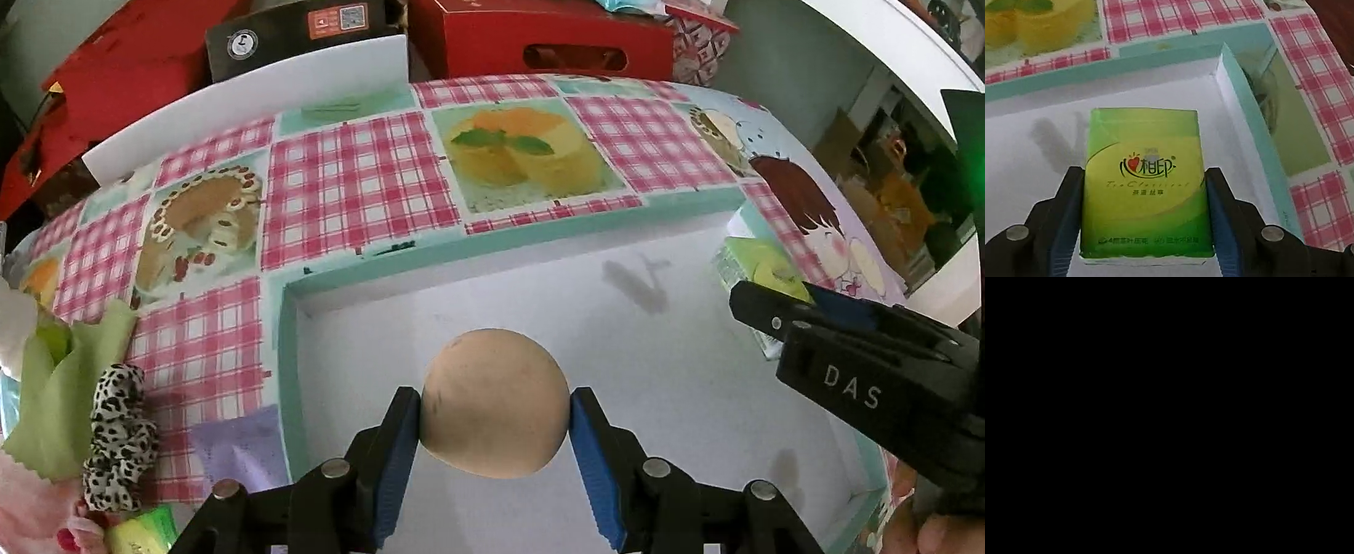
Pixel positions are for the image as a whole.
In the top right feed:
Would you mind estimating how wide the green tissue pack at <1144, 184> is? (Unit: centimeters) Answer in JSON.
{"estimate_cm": 4.4}
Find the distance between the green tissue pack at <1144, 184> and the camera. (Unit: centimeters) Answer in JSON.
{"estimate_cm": 10.6}
